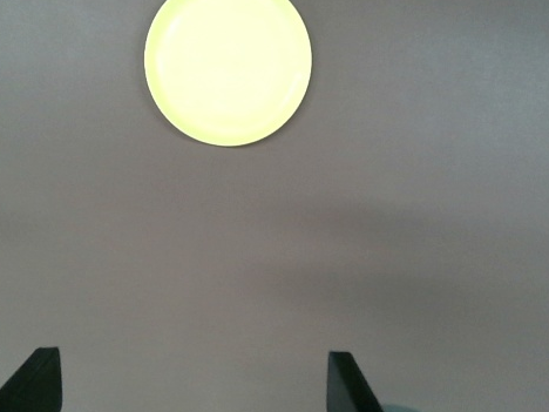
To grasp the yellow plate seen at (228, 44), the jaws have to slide right.
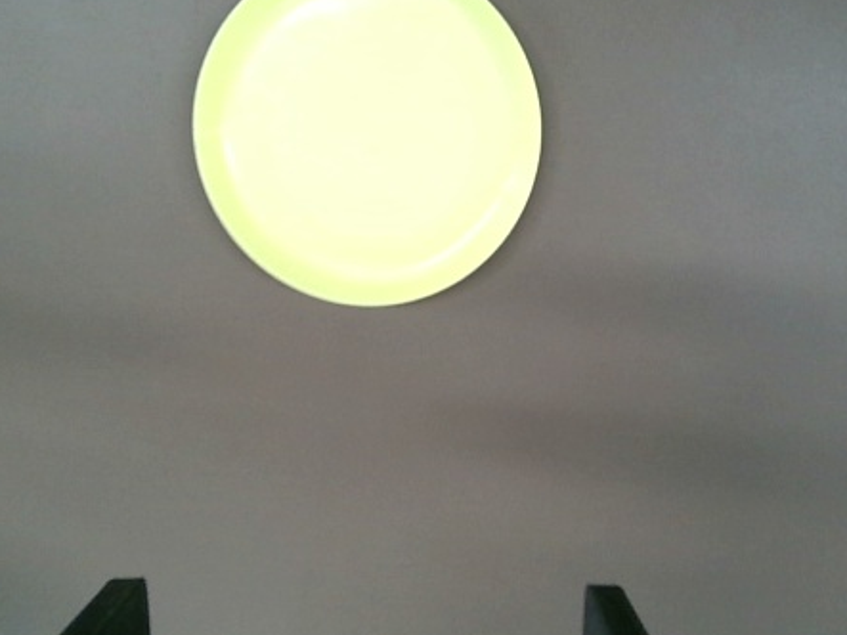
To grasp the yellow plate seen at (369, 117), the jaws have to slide left.
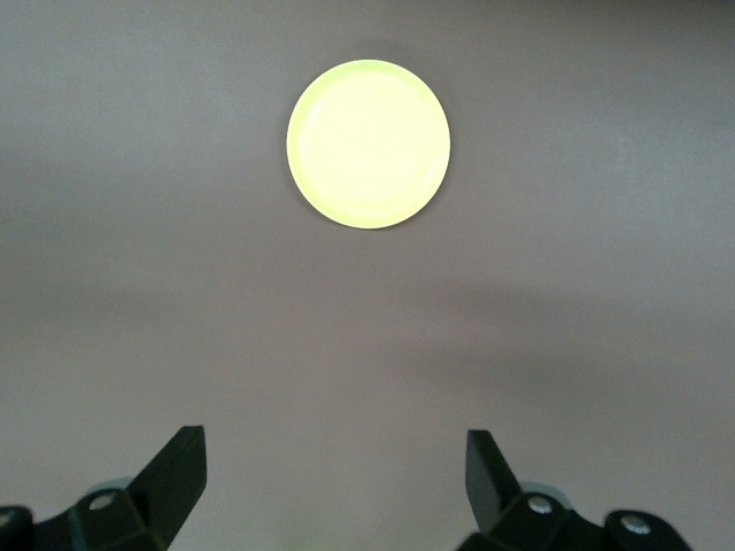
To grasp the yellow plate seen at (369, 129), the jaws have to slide right.
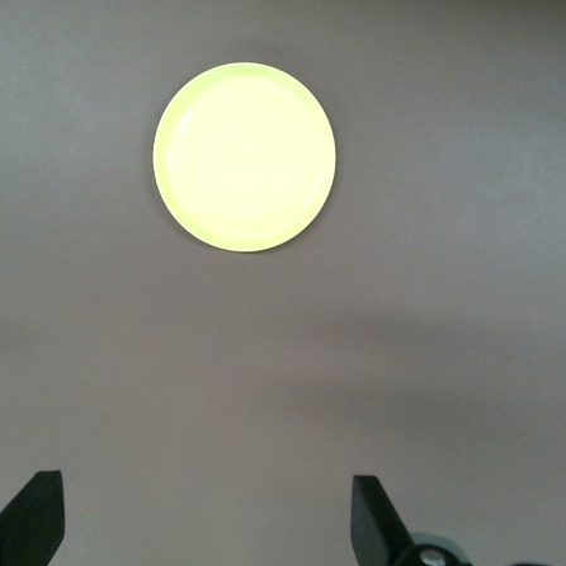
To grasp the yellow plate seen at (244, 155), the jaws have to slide right.
